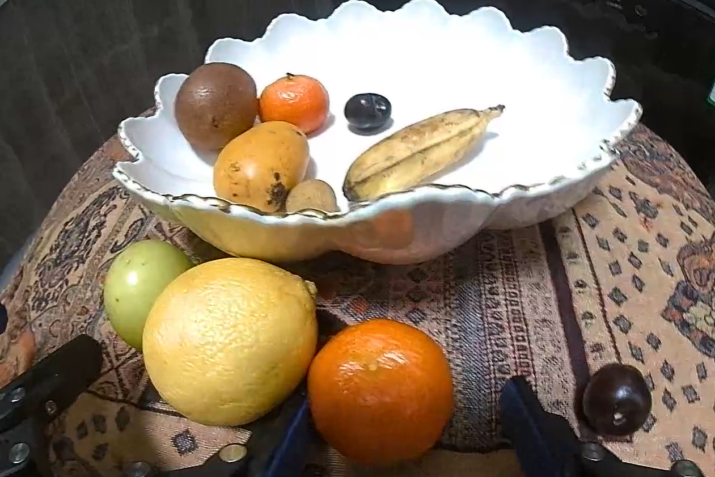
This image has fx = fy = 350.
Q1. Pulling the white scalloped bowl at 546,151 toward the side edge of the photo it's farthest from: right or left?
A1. left

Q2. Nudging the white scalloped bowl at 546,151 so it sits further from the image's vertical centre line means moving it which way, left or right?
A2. right

